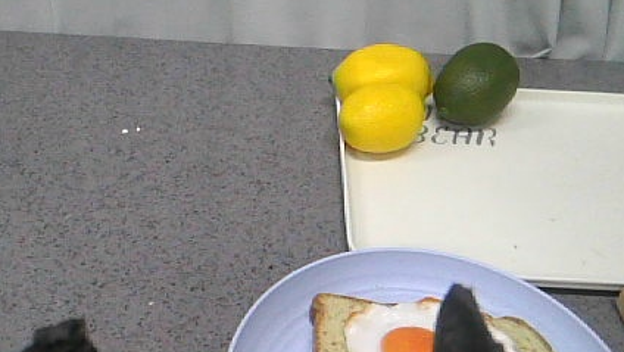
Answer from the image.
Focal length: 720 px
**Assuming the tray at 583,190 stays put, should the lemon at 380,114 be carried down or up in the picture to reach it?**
down

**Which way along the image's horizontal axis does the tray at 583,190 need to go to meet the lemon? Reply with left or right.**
left

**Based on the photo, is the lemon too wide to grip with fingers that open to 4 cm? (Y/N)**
Y

